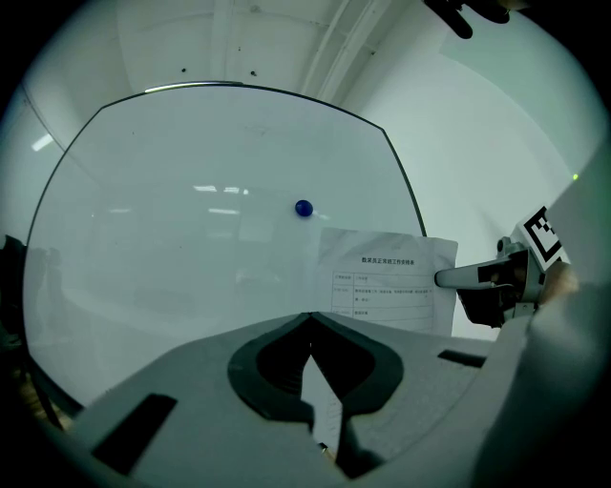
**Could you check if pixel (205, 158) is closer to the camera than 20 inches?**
yes

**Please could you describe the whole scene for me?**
A fisheye camera looks past a gripper's jaws towards a glossy, dark-edged whiteboard in a pale room. A round blue object sits on the board, and a sheet printed with a table is at its lower right. Another gripper-like device with a black-and-white square marker reaches in from the right.

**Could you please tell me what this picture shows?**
A wide-angle view from a gripper shows a large whiteboard with a round blue object on it and a printed sheet of paper being held near its edge.

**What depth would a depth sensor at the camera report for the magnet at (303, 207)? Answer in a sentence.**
Its depth is about 8.7 inches.

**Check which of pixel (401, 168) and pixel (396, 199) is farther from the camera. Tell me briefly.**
Looks like pixel (401, 168).

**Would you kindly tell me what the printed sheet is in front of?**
The whiteboard.

